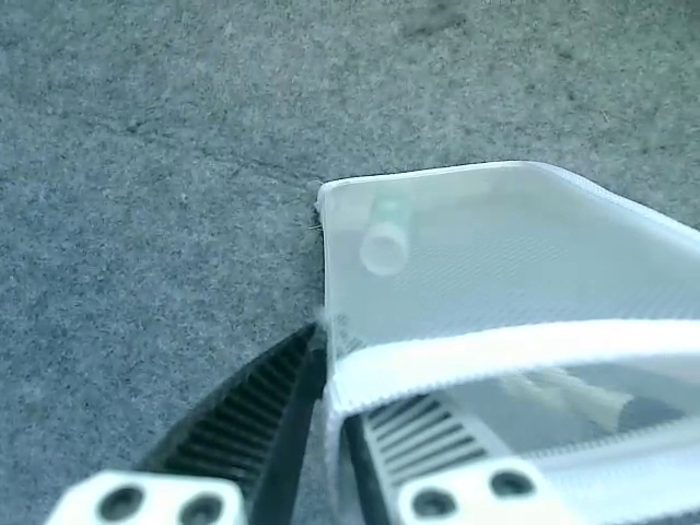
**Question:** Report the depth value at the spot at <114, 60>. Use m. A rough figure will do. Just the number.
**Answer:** 0.30

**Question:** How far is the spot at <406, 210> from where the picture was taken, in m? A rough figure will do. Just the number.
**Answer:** 0.27

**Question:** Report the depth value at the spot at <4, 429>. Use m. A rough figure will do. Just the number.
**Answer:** 0.27

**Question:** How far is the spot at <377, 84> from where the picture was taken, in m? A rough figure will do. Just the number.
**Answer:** 0.29

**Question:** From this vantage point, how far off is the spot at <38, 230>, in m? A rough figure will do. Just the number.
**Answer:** 0.29

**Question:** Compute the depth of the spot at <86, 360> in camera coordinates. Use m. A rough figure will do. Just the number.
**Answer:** 0.28

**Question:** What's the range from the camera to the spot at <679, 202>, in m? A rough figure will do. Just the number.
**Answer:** 0.27

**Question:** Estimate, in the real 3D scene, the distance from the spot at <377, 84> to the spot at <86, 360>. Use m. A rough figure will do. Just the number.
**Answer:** 0.23

